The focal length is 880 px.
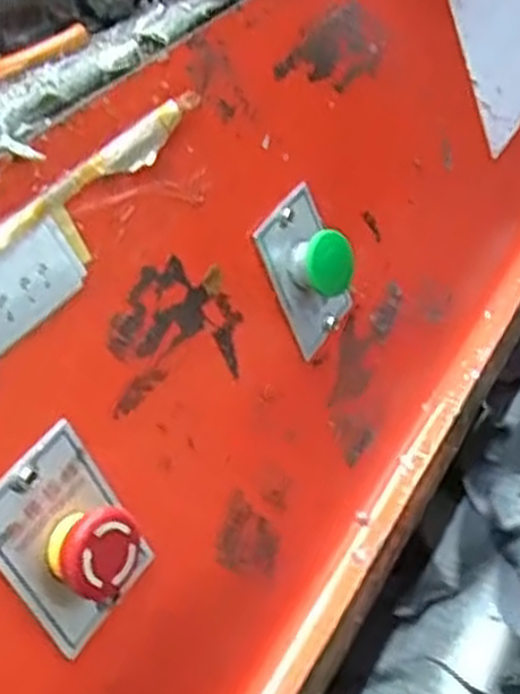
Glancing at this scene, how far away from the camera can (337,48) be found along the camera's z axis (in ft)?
1.724

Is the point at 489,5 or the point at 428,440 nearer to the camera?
the point at 428,440

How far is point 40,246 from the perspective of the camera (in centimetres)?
38.1

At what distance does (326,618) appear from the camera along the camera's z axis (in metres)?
0.529

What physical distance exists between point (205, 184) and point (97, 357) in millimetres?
107

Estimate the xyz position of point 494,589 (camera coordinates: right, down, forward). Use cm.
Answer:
(15.3, 15.7, 57.4)

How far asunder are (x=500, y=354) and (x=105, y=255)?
0.383m

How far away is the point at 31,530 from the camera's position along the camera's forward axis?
38.7 cm

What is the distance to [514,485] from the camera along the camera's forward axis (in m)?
0.640

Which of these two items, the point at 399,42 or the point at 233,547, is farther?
the point at 399,42

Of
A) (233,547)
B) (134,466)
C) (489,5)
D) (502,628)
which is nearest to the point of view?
(134,466)

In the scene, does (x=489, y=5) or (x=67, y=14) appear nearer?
(x=67, y=14)

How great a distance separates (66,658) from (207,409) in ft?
0.437

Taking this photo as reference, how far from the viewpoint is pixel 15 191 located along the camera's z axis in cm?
37.1

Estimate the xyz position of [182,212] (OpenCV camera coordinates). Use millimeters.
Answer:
(-38, -67, 443)

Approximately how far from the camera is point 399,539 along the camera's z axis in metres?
0.572

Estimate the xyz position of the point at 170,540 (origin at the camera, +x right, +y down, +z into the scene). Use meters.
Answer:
(-0.044, 0.096, 0.455)

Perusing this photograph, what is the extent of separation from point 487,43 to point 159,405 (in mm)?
426

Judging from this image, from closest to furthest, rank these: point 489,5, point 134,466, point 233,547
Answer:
point 134,466, point 233,547, point 489,5

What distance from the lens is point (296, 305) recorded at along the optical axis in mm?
517

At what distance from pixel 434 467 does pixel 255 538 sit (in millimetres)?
165

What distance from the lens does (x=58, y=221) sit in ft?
1.271

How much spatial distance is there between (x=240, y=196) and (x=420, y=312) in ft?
0.647
